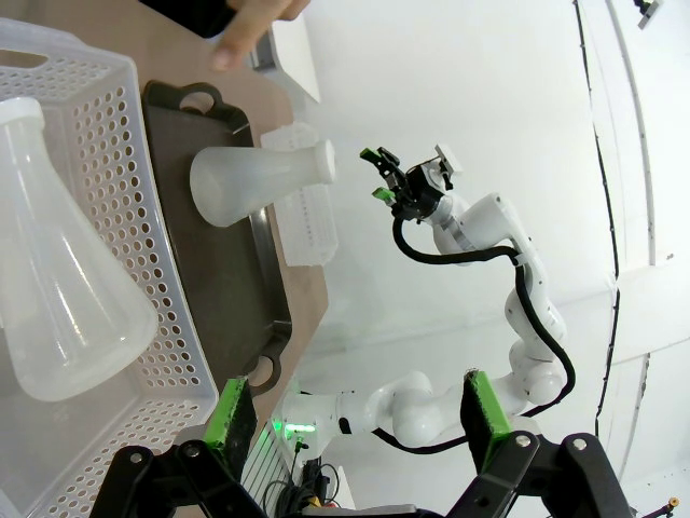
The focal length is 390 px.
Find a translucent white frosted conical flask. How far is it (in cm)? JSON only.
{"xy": [233, 180], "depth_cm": 44.0}
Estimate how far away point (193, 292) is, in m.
0.420
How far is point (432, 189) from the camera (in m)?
0.700
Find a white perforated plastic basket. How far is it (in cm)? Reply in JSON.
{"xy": [58, 447], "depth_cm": 20.0}
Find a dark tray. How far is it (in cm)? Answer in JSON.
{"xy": [229, 270], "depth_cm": 51.5}
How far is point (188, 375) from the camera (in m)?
0.299
